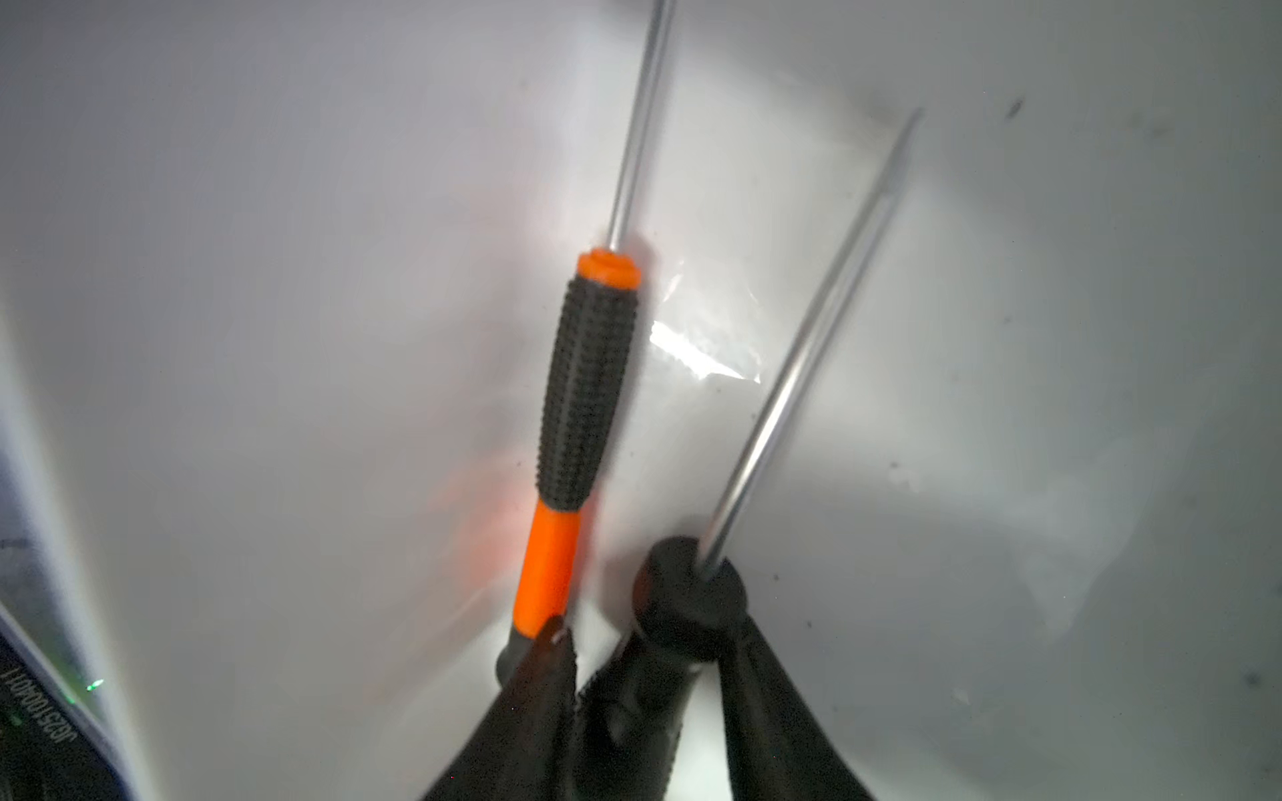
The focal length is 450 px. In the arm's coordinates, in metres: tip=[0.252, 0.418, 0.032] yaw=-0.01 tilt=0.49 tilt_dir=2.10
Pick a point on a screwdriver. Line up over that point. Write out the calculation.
Screwdriver: at (598, 310)
Where the gripper would land: (645, 647)
Error right in the picture: about -0.005 m
Error up in the picture: about 0.064 m
Picture right, in the arm's axes = (cos(yaw), sin(yaw)) = (cos(-0.01), sin(-0.01)) = (1.000, -0.010)
Picture up, in the arm's axes = (-sin(yaw), cos(yaw)) = (0.010, 1.000)
Move = error right * picture right + error up * picture up = -0.005 * (1.000, -0.010) + 0.064 * (0.010, 1.000) = (-0.004, 0.064) m
Goal = tip + move = (0.252, 0.418) + (-0.004, 0.064) = (0.248, 0.482) m
Length of the move = sqrt((-0.004)^2 + 0.064^2) = 0.064 m
Lined up before moving (within 0.02 m)? 0.064 >= 0.02, so no
